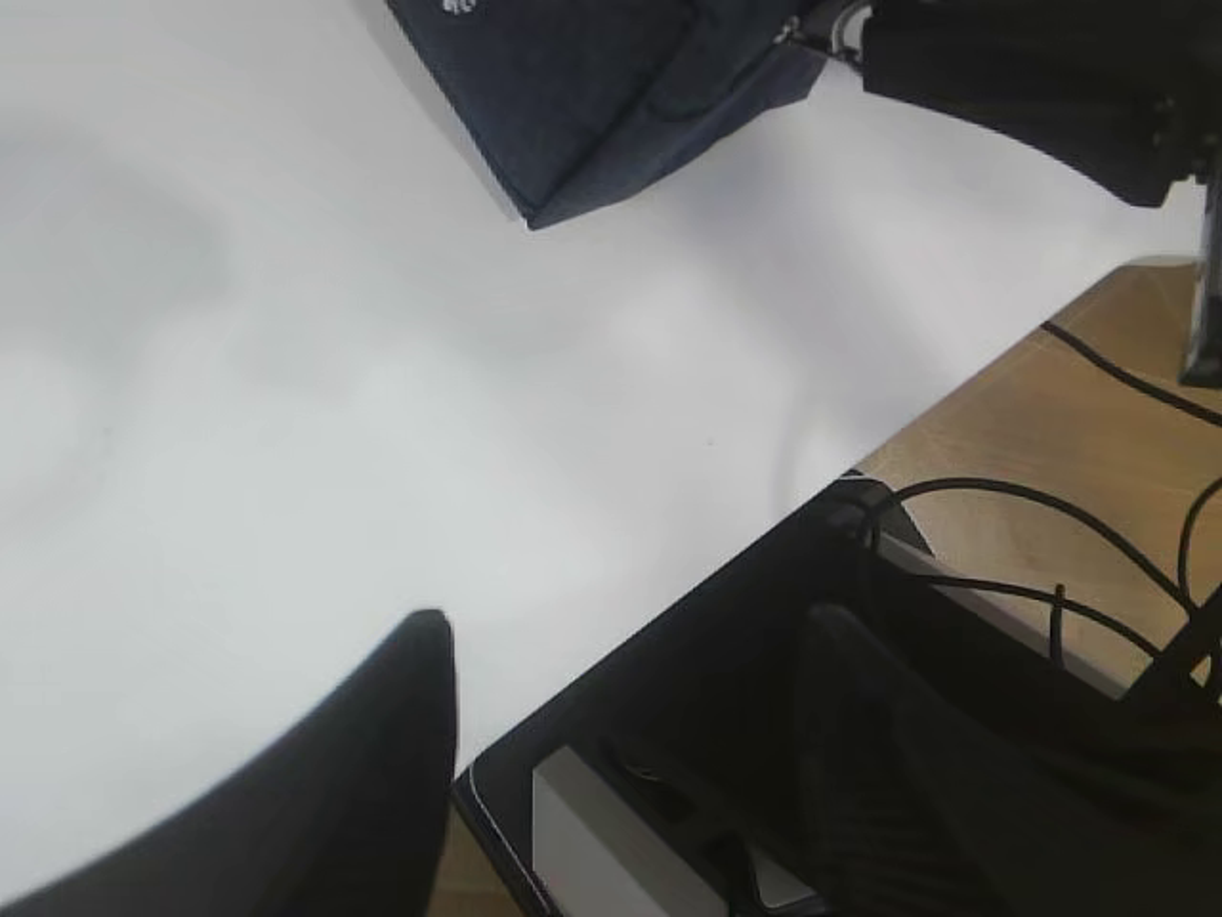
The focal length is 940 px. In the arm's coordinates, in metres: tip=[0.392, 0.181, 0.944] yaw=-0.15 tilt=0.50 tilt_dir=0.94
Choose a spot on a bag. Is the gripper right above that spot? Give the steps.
Bag: at (583, 100)
Spot straight below the gripper: (480, 579)
Gap right in the image: about 0.022 m
Gap up in the image: about 0.139 m
Image right, in the arm's axes = (cos(yaw), sin(yaw)) = (cos(-0.15), sin(-0.15)) = (0.989, -0.149)
Image up, in the arm's axes = (-sin(yaw), cos(yaw)) = (0.149, 0.989)
Move = gap right * image right + gap up * image up = 0.022 * (0.989, -0.149) + 0.139 * (0.149, 0.989) = (0.042, 0.134) m
Target = tip + move = (0.392, 0.181) + (0.042, 0.134) = (0.434, 0.315) m
Distance to move = sqrt(0.042^2 + 0.134^2) = 0.140 m
Lined up (within 0.02 m)? 0.140 >= 0.02, so no
